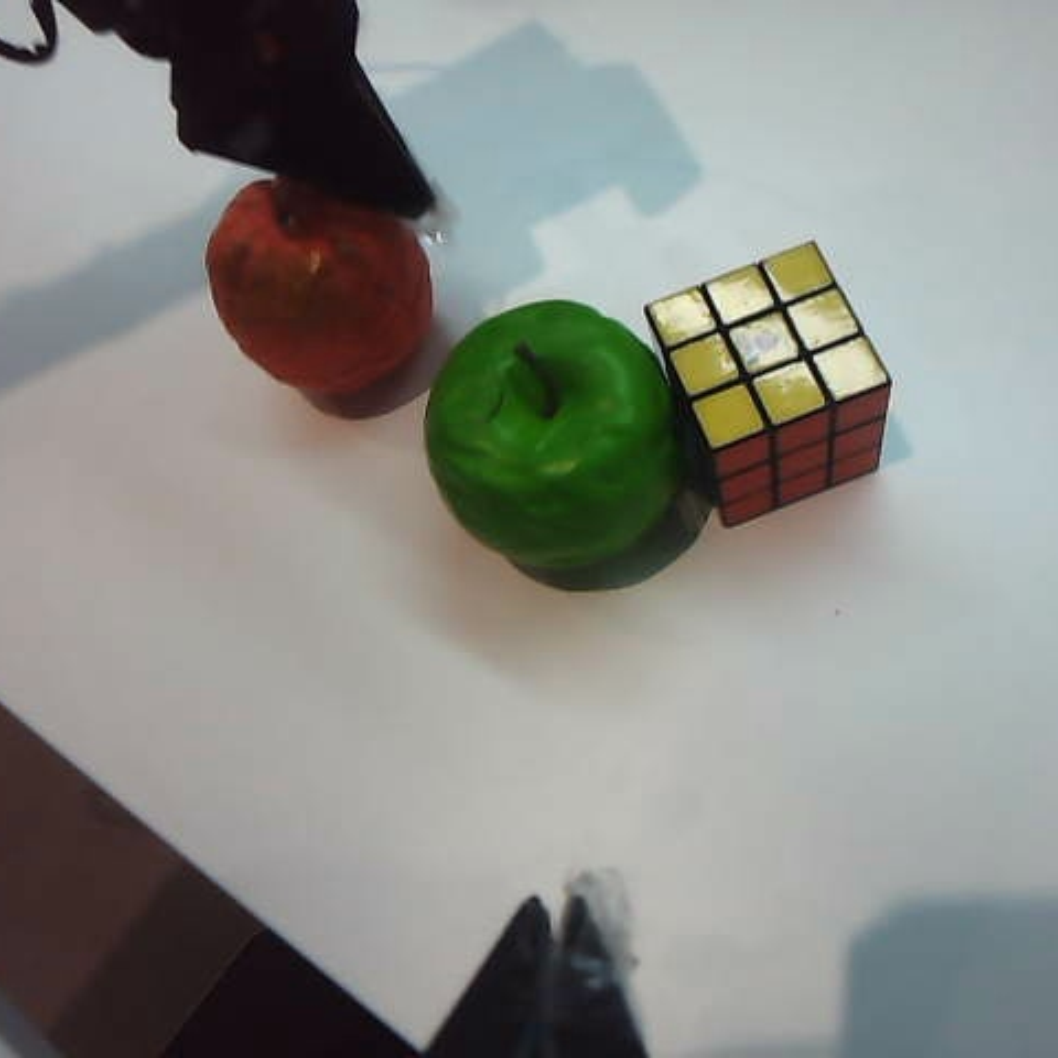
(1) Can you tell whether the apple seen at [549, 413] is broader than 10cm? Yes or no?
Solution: No
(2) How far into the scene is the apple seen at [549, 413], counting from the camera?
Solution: About 29.5cm
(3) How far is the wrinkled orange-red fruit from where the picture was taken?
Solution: About 31.4cm
